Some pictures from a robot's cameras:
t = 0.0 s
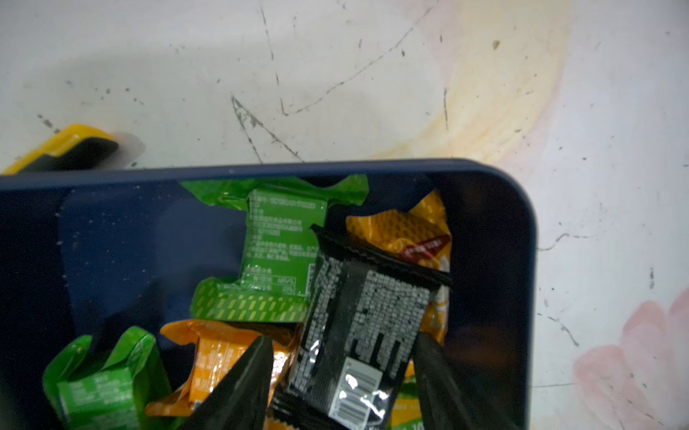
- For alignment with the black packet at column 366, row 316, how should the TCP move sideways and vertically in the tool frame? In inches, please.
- Move the gripper 0.4 in to the right and 0.6 in up.
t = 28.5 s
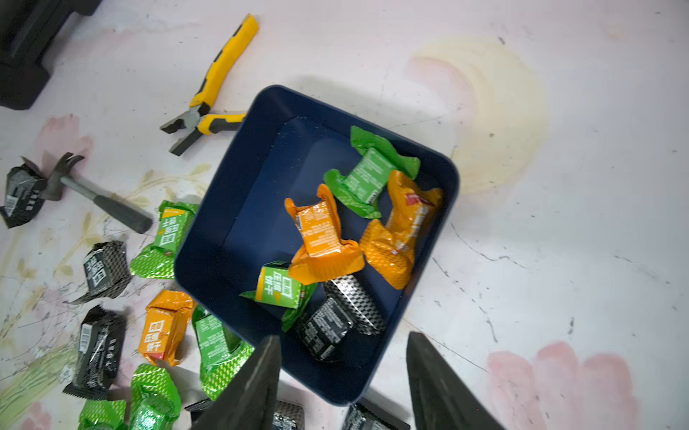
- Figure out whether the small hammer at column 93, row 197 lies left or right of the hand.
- Easy: left.
